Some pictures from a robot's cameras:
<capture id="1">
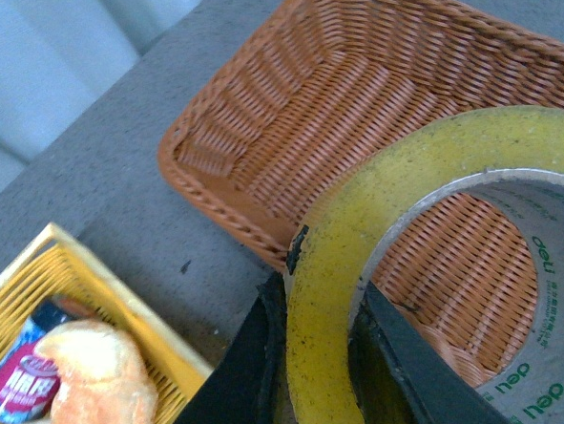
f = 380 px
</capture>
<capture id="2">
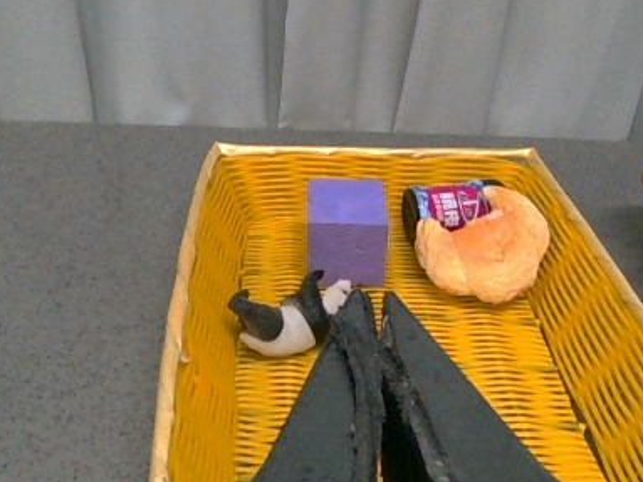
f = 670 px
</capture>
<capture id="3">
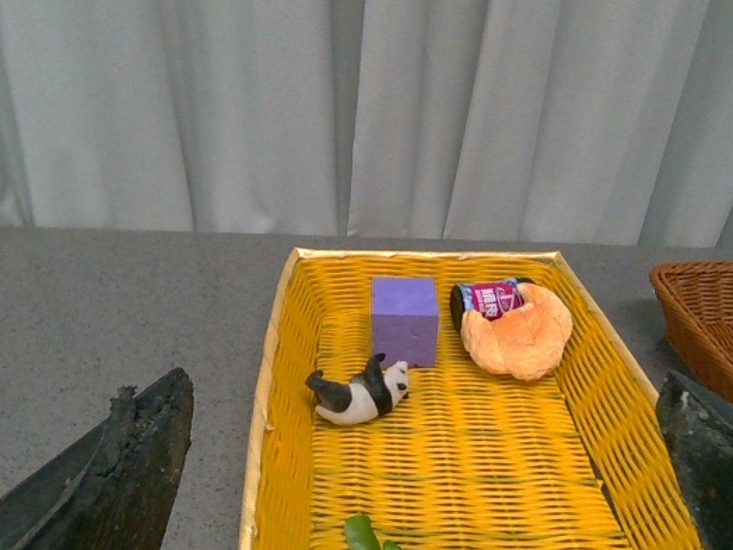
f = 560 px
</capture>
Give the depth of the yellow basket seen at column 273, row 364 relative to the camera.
Roughly 41.5 cm.
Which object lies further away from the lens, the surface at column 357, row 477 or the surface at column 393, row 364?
The surface at column 393, row 364.
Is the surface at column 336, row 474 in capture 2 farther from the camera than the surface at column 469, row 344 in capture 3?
No.
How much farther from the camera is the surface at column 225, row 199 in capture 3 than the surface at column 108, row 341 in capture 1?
46.8 cm.
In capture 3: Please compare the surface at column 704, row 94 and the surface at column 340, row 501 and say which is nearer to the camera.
The surface at column 340, row 501.
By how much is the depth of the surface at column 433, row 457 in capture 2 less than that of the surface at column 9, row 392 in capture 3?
39.8 cm.
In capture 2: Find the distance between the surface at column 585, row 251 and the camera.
Roughly 47.8 cm.
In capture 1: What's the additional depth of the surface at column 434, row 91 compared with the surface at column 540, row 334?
Roughly 19.9 cm.
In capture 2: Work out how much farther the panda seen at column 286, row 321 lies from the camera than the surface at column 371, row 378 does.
Roughly 35.3 cm.
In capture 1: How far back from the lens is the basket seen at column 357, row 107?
Roughly 33.6 cm.
